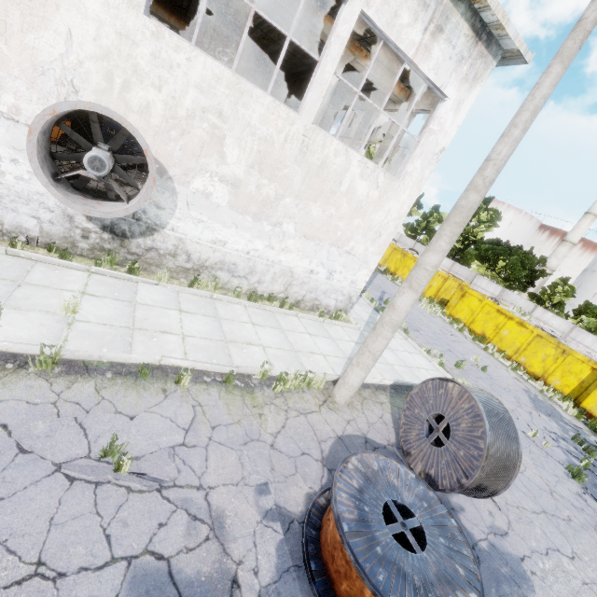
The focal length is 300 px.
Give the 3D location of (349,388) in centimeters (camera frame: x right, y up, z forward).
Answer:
(117, -207, 686)

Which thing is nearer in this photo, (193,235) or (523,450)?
(193,235)

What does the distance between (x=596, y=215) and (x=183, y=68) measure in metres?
62.6

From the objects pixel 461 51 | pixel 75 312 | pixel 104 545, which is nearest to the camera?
pixel 104 545

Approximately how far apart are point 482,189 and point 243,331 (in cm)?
606

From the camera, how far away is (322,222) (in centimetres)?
959

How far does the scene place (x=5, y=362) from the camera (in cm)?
429

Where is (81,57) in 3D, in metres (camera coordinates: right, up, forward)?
(-4.19, 4.66, 5.77)

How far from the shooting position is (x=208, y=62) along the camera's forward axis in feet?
21.4

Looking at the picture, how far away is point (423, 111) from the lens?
10797 mm

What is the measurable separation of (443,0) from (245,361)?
1035cm

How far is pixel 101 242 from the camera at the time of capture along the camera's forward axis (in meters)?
7.50

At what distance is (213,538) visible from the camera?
355 centimetres

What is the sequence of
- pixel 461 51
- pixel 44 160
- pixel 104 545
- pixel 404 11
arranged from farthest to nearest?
1. pixel 461 51
2. pixel 404 11
3. pixel 44 160
4. pixel 104 545

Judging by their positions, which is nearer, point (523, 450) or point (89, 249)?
point (89, 249)

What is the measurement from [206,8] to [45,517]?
2412 cm

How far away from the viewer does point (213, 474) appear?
4.23m

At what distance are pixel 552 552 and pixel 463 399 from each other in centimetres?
369

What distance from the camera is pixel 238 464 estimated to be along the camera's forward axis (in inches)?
179

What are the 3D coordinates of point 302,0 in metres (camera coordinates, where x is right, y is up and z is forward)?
(0.09, 6.69, 6.70)

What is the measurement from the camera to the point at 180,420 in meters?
4.65

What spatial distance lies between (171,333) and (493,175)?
6.97 meters

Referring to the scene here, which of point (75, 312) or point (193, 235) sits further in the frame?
point (193, 235)
